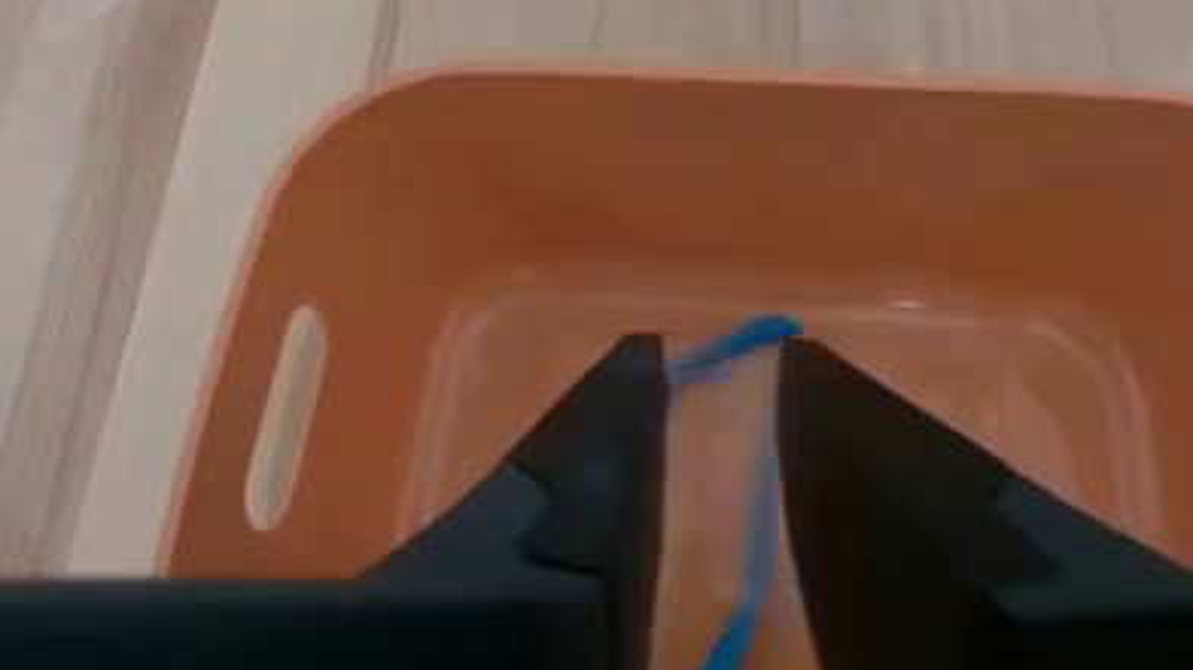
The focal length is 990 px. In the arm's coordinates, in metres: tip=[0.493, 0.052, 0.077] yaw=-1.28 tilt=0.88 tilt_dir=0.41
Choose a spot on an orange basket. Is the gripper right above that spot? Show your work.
Orange basket: at (1081, 260)
Spot straight below the gripper: (752, 517)
Offset right in the image ≈ 0.060 m
Offset up in the image ≈ 0.039 m
Image right, in the arm's axes = (cos(yaw), sin(yaw)) = (cos(-1.28), sin(-1.28)) = (0.287, -0.958)
Image up, in the arm's axes = (-sin(yaw), cos(yaw)) = (0.958, 0.287)
Move = offset right * image right + offset up * image up = 0.060 * (0.287, -0.958) + 0.039 * (0.958, 0.287) = (0.055, -0.046) m
Target = tip + move = (0.493, 0.052) + (0.055, -0.046) = (0.548, 0.006) m
Length of the move = sqrt(0.055^2 + (-0.046)^2) = 0.072 m
Lined up (within 0.02 m)? 0.072 >= 0.02, so no
